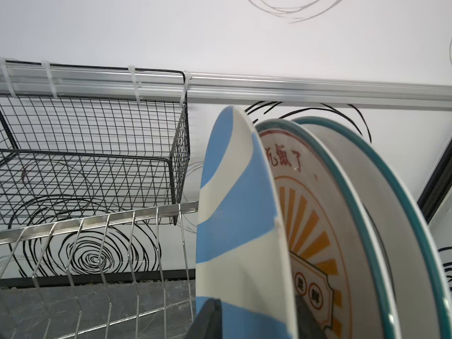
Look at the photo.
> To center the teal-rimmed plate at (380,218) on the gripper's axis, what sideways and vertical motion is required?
5.6 cm right and 2.5 cm up.
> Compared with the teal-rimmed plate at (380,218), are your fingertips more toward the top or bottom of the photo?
Bottom.
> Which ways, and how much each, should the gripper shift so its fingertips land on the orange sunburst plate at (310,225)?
3.1 cm right, 1.0 cm up and 3.5 cm forward.
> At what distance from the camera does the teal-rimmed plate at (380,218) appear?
10.2 cm.
